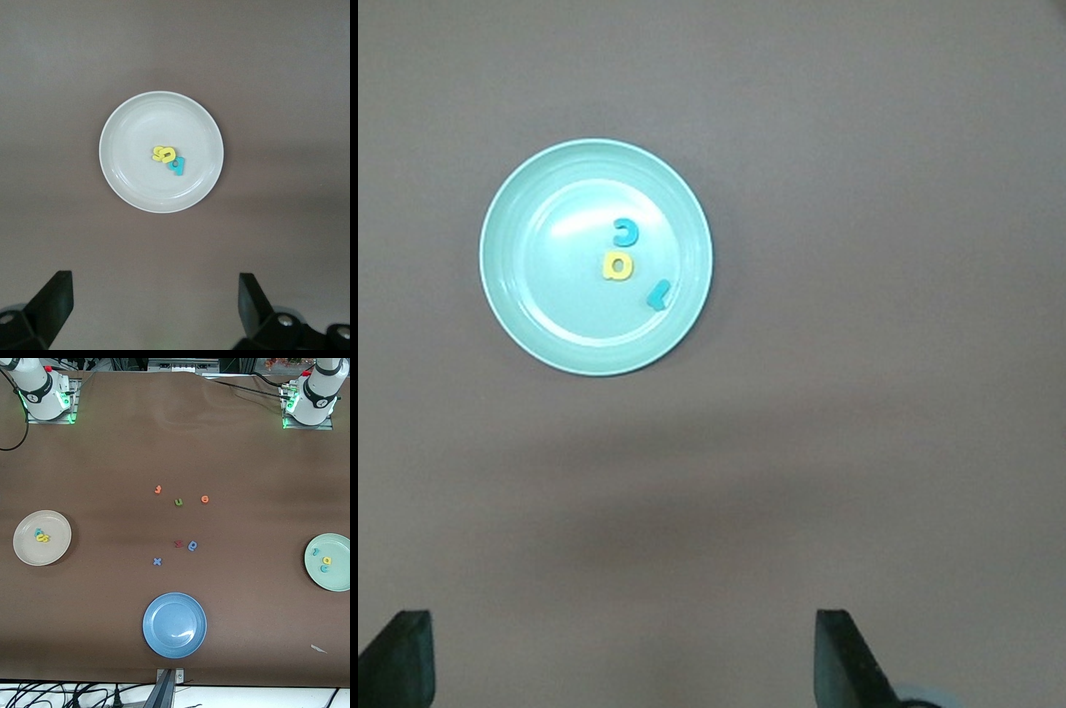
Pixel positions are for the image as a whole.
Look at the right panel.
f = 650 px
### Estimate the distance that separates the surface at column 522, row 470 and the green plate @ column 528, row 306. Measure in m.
0.152 metres

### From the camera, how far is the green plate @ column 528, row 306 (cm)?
55.9 centimetres

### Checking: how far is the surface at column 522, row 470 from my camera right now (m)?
0.585 metres

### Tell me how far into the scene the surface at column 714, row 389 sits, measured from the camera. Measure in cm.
59.0 centimetres

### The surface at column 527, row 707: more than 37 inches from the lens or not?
No

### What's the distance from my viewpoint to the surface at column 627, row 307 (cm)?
56.9 centimetres

